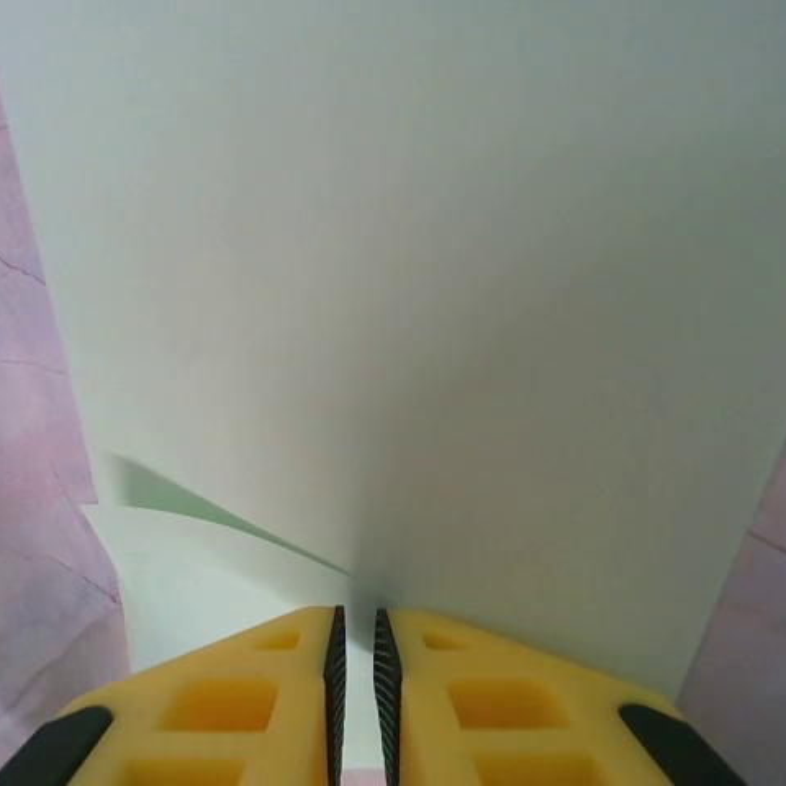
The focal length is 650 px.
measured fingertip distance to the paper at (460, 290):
5.3 cm
